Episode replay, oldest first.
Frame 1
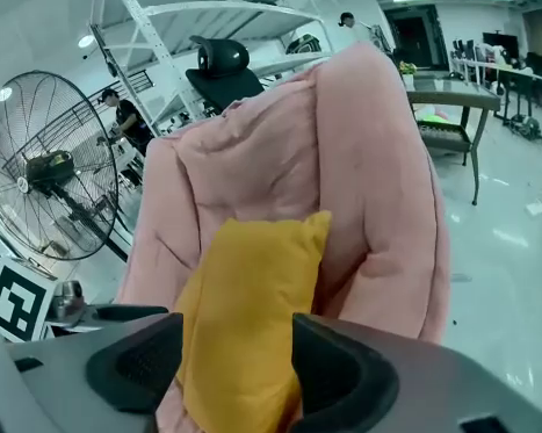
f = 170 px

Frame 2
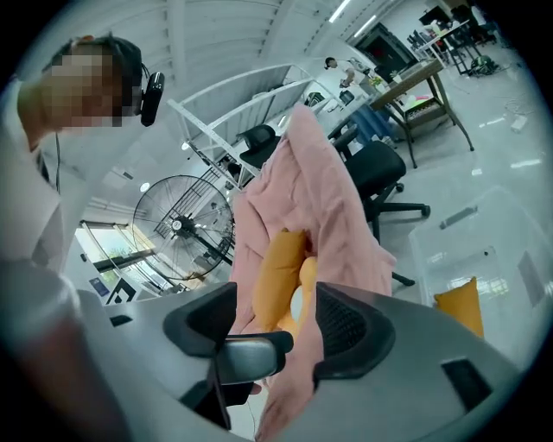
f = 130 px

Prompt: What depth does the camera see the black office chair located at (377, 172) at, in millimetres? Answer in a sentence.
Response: By my estimate, the black office chair located at (377, 172) is 478 mm from the camera.

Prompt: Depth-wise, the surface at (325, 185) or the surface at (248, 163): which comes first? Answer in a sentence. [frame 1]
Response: For the surface at (325, 185) versus the surface at (248, 163), closer to the camera is the surface at (325, 185).

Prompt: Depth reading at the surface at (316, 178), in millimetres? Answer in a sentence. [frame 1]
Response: The distance between the camera and the surface at (316, 178) comes out to 322 mm.

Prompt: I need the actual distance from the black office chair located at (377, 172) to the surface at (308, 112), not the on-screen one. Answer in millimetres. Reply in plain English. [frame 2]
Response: Straight-line distance, the black office chair located at (377, 172) to the surface at (308, 112): 435 mm.

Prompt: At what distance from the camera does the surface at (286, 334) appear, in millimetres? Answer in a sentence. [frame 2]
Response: The camera sees the surface at (286, 334) at a depth of 126 mm.

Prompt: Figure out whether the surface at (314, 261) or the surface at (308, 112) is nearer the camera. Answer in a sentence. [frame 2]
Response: The nearer to the camera, of the surface at (308, 112) and the surface at (314, 261), is the surface at (308, 112).

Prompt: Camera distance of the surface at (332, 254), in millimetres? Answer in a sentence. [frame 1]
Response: The distance from the camera to the surface at (332, 254) is 272 mm.

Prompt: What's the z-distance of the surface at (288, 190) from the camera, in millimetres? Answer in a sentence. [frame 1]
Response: The z-distance from the camera to the surface at (288, 190) is 344 mm.

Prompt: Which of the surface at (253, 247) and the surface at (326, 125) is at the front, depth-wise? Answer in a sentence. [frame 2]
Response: Of the two, the surface at (253, 247) and the surface at (326, 125), the one nearest the camera is the surface at (253, 247).

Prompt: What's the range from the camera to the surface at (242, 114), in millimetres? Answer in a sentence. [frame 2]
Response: The camera depth at the surface at (242, 114) is 1067 mm.

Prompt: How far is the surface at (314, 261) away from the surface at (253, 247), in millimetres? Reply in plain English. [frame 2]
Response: Straight-line distance, the surface at (314, 261) to the surface at (253, 247): 353 mm.

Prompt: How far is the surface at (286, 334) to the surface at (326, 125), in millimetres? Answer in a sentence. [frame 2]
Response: The 3D distance between the surface at (286, 334) and the surface at (326, 125) comes to 2361 mm.

